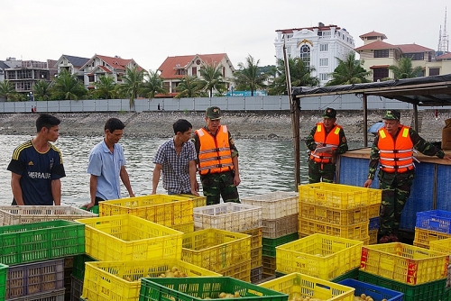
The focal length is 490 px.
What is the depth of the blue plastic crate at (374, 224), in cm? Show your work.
Edges: (374, 217), (374, 229)
True size ≈ 15.8 cm
Size in the image = 229 - 217 = 12 px
Depth = focal length * true size / size in the image = 490 * 15.8 / 12 = 645.2 cm
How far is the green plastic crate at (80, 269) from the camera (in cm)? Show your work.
Edges: (87, 255), (74, 276)
True size ≈ 22.3 cm
Size in the image = sqrt((87 - 74)^2 + (276 - 255)^2) = 25 px
Depth = focal length * true size / size in the image = 490 * 22.3 / 25 = 437.1 cm
